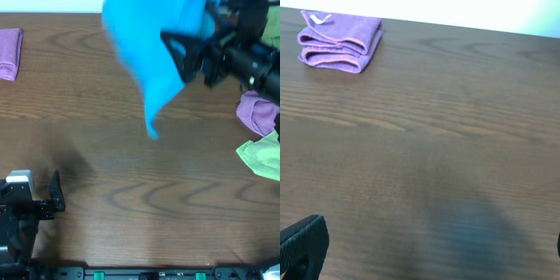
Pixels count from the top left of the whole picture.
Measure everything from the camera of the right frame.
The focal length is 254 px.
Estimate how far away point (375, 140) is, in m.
0.303
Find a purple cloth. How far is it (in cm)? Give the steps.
Position in the image: (343, 40)
Edges: (297, 37), (376, 47)
Size in pixels = sqrt((376 - 297)**2 + (47 - 37)**2) = 80 px
Real size ~ 12.0 cm
Distance from the camera = focal length * real size / size in pixels = 254 * 12.0 / 80 = 38.1 cm
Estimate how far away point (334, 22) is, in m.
0.407
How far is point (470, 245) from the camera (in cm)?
22.6
